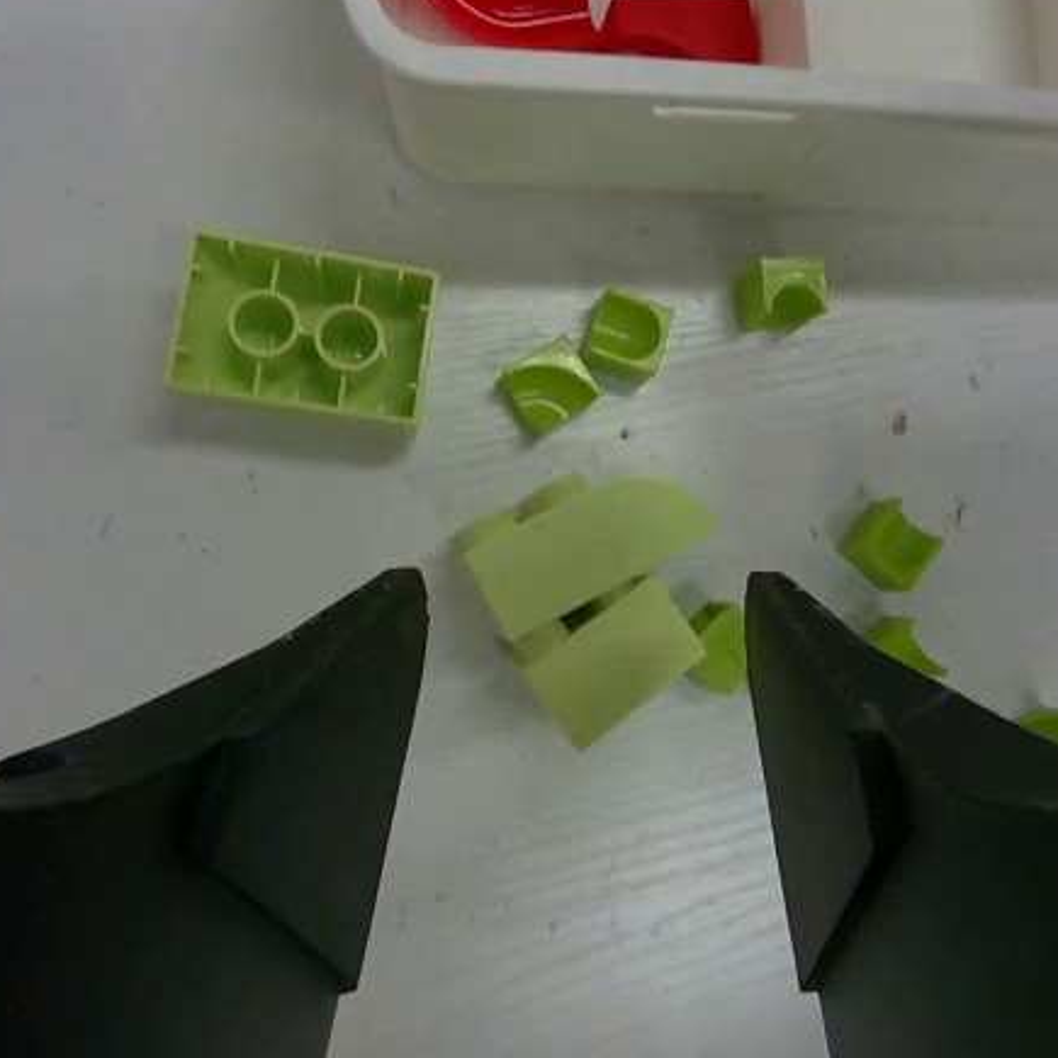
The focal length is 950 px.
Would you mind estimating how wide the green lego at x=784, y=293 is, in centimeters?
It's about 2.1 centimeters across.
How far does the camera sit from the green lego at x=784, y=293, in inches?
8.6 inches from the camera.
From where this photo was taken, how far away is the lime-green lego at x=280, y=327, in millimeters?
Estimated at 188 millimeters.
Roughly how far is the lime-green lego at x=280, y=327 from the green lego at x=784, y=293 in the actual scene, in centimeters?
About 11.0 centimeters, straight-line.
